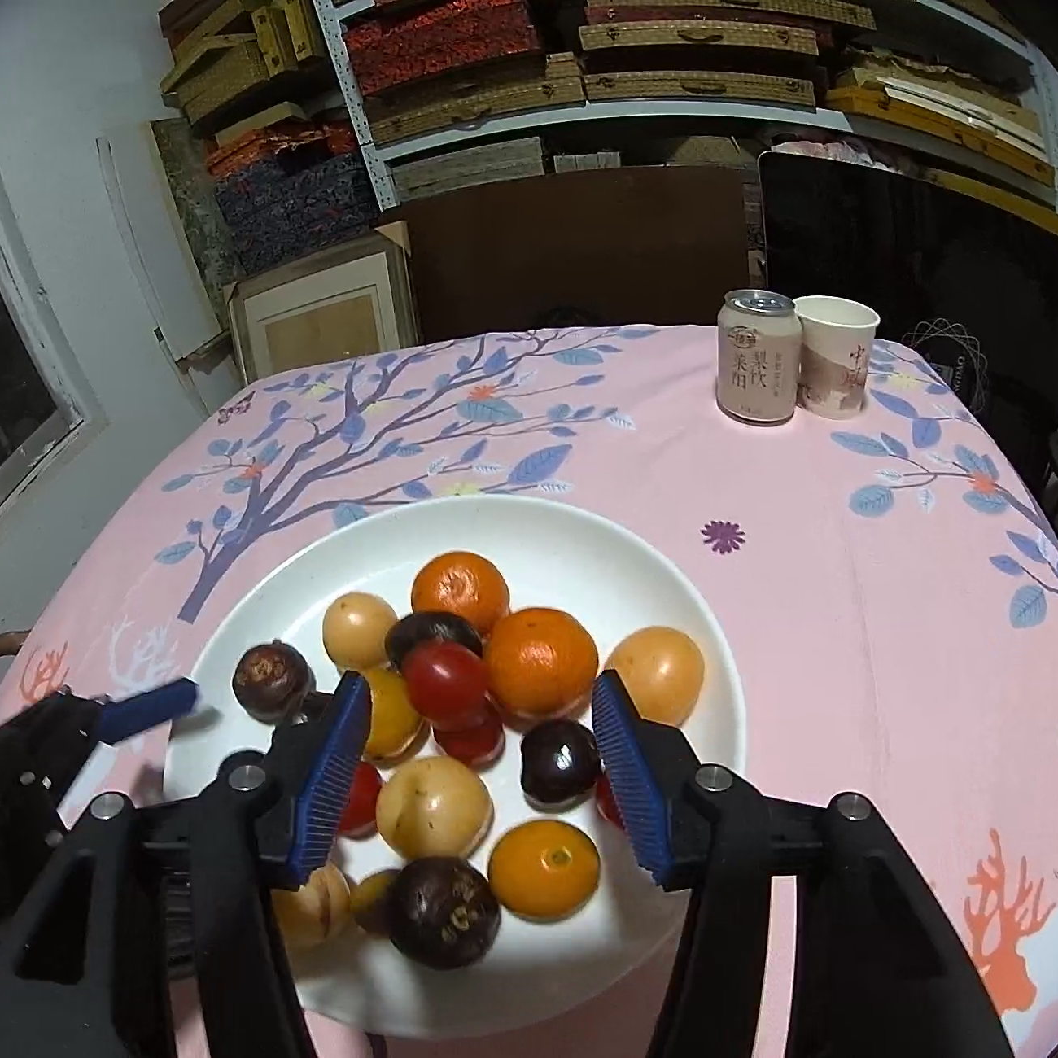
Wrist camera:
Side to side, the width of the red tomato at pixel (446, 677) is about 28 mm.
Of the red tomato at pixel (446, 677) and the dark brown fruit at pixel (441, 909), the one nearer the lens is the dark brown fruit.
